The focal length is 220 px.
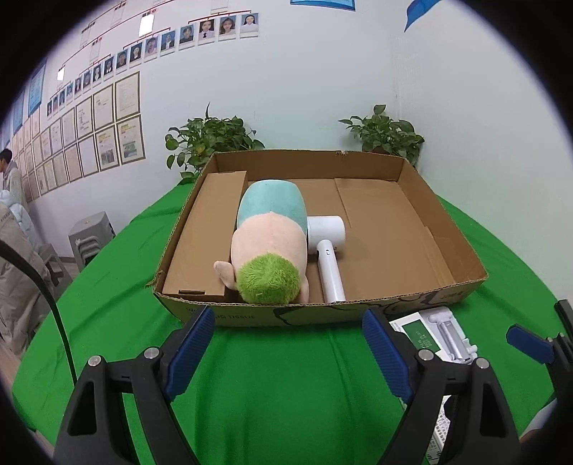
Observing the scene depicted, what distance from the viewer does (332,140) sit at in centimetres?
121.8

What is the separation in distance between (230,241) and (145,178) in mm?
1529

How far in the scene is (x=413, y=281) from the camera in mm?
303

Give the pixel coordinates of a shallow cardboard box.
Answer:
(462, 283)

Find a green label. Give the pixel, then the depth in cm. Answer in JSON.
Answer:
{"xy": [415, 331], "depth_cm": 23.0}

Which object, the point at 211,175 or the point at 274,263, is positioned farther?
the point at 211,175

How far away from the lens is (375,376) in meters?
0.198

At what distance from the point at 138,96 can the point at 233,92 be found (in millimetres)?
750

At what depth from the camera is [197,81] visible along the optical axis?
3.311 feet

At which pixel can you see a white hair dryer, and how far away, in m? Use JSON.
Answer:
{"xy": [328, 250], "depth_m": 0.298}

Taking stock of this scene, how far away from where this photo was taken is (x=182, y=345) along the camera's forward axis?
74 mm

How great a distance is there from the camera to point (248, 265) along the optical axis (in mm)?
216

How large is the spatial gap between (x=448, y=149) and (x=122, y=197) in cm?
218.9

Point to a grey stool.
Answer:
[91, 236]

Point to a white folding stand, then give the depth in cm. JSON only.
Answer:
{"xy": [448, 333], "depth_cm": 21.8}

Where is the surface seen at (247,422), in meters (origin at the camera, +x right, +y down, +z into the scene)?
(-0.039, 0.172, 0.163)

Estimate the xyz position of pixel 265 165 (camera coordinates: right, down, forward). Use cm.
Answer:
(-4.8, -18.1, 46.5)

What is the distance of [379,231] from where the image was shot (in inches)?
14.90

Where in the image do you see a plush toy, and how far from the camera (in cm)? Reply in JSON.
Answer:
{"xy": [269, 247], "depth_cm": 22.3}

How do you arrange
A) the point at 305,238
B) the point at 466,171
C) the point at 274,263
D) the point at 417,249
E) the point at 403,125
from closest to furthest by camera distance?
the point at 274,263
the point at 305,238
the point at 417,249
the point at 466,171
the point at 403,125

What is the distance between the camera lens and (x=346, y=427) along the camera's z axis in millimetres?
154

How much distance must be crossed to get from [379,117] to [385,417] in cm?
126.6

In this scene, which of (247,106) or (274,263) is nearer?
(274,263)
